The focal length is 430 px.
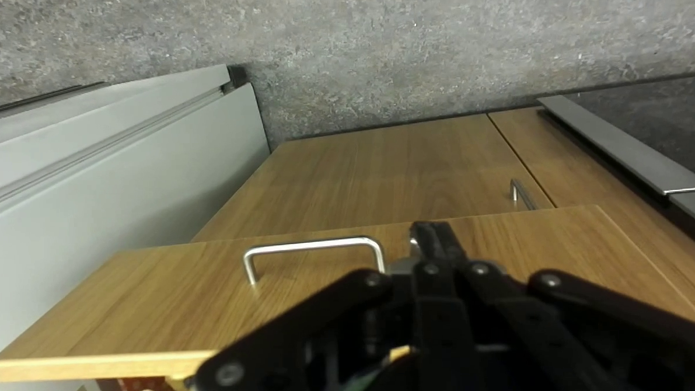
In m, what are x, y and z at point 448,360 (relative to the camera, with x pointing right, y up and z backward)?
(0.019, -0.032, -0.082)

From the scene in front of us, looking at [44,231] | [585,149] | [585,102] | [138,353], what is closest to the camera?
[138,353]

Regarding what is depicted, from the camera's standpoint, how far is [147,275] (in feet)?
1.22

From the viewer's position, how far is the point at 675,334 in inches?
3.82

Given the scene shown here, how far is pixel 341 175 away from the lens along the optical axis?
2.304 feet

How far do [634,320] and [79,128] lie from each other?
572 millimetres

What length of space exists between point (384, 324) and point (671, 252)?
36.7 centimetres

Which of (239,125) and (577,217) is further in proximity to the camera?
(239,125)

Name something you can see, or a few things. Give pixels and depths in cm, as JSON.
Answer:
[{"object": "white wall panel", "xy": [121, 159], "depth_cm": 56.4}]

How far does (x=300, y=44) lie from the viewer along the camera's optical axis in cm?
101.2

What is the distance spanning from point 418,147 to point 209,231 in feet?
1.28

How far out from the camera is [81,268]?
0.48 meters

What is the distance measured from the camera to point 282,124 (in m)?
1.10

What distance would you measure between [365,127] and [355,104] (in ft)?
0.20

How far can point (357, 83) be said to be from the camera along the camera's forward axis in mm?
1026

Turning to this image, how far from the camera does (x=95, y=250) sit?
499mm

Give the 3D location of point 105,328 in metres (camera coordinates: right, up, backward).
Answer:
(-0.174, -0.096, -0.310)

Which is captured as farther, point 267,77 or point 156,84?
point 267,77
